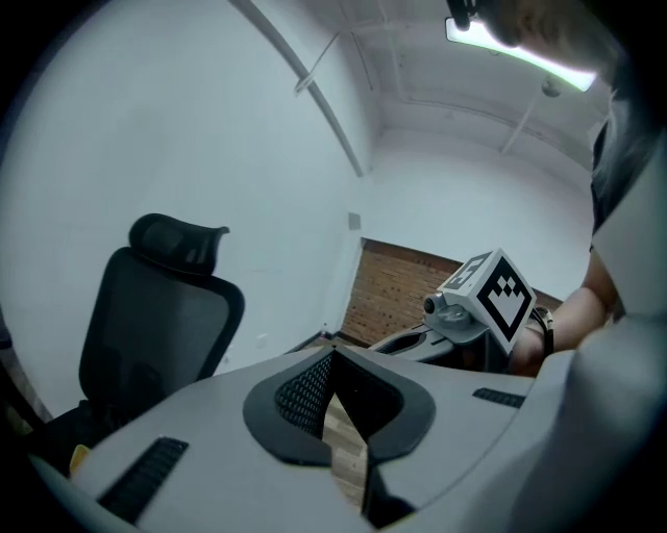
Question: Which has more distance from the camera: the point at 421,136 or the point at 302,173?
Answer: the point at 421,136

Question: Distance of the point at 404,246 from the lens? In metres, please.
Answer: ~1.71 m

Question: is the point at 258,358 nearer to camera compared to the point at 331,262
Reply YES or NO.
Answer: YES

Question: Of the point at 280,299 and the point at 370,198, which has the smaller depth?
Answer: the point at 280,299

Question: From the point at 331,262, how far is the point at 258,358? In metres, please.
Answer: ~1.15 m

